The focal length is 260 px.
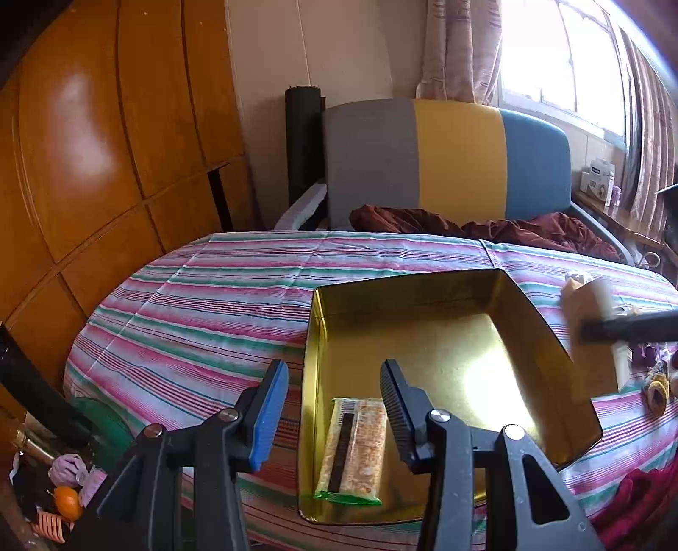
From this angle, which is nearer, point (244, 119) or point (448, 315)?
point (448, 315)

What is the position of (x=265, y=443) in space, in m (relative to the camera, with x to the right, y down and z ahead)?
(-0.021, 0.047, 0.072)

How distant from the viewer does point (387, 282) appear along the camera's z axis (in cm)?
34.0

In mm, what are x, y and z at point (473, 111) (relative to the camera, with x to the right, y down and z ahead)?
(557, -736, 734)

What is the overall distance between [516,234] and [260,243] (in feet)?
1.98

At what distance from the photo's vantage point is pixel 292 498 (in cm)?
18.1

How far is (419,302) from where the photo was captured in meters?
0.36

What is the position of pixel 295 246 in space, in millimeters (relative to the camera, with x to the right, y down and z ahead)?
(-83, -109, 557)

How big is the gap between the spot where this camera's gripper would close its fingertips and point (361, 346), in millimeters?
195

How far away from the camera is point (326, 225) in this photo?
1097 mm

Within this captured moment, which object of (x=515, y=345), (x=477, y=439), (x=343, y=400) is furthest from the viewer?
(x=515, y=345)

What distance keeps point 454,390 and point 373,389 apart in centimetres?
9.0

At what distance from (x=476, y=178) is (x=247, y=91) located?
3.940ft

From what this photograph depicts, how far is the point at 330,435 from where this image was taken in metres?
0.21

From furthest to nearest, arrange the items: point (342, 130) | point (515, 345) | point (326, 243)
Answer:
point (342, 130) → point (326, 243) → point (515, 345)

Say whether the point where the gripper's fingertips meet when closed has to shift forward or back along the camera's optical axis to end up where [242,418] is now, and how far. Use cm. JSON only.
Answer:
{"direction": "back", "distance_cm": 5.8}

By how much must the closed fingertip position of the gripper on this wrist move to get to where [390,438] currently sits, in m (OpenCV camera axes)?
(0.056, 0.102, 0.091)

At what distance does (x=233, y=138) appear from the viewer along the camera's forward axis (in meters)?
1.09

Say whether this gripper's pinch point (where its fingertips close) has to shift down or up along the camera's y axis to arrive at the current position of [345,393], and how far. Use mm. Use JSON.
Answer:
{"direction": "down", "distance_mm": 71}

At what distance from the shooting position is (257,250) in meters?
0.56

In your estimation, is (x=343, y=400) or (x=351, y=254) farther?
(x=351, y=254)

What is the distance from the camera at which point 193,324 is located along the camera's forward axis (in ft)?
1.28

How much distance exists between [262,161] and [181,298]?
1.10 metres

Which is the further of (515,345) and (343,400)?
(515,345)

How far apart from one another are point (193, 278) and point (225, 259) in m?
0.09

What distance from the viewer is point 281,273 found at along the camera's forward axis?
0.48m

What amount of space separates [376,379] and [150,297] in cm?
49.7
